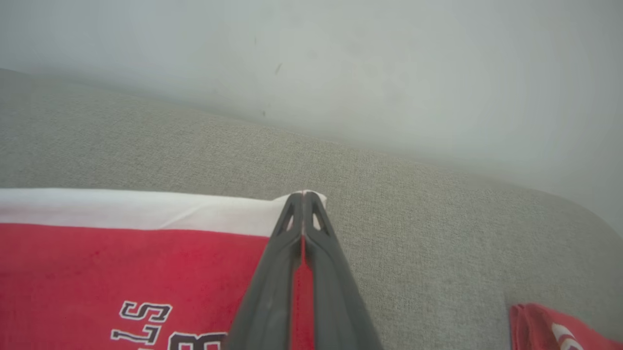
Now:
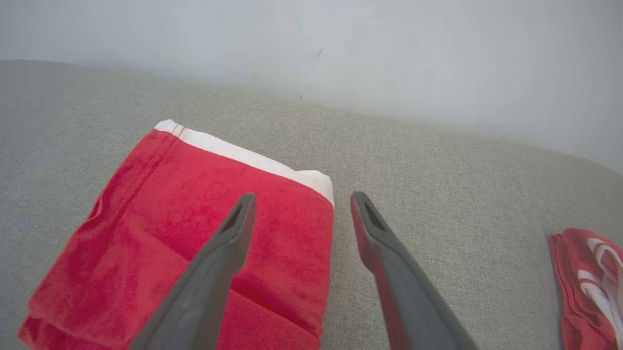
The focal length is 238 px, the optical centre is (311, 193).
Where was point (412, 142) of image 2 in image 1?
[363, 179]
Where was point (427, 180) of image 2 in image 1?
[372, 229]
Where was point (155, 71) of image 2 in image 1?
[107, 78]
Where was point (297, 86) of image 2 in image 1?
[257, 102]
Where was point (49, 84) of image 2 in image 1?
out of view
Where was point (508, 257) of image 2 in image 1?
[457, 337]
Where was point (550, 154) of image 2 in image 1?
[522, 194]
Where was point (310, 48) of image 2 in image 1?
[267, 62]
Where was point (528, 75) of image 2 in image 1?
[503, 102]
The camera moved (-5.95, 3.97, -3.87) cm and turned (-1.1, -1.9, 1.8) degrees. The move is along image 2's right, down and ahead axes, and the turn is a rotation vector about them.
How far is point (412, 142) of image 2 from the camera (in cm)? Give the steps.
In image 1: (363, 179)
Lens distortion: small
With the camera's turn undone = (363, 179) rotated by (1.1, 1.9, -1.8) degrees = (371, 173)
Shift in x = 371 - 412 = -41 px
Pixels from centre = 371 - 311 = 60 px
Depth = (focal length × move right - pixels from centre × move ahead) / shift = (238 × (-5.95) - 60 × (-3.87)) / (-41) = (-1416.1 - (-232.2)) / (-41) = -1183.9 / (-41) = 28.9 cm
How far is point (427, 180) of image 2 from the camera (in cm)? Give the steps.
In image 1: (372, 229)
Lens distortion: small
With the camera's turn undone = (372, 229) rotated by (1.1, 1.9, -1.8) degrees = (381, 223)
Shift in x = 381 - 427 = -46 px
Pixels from centre = 381 - 311 = 70 px
Depth = (focal length × move right - pixels from centre × move ahead) / shift = (238 × (-5.95) - 70 × (-3.87)) / (-46) = (-1416.1 - (-270.9)) / (-46) = -1145.2 / (-46) = 24.9 cm
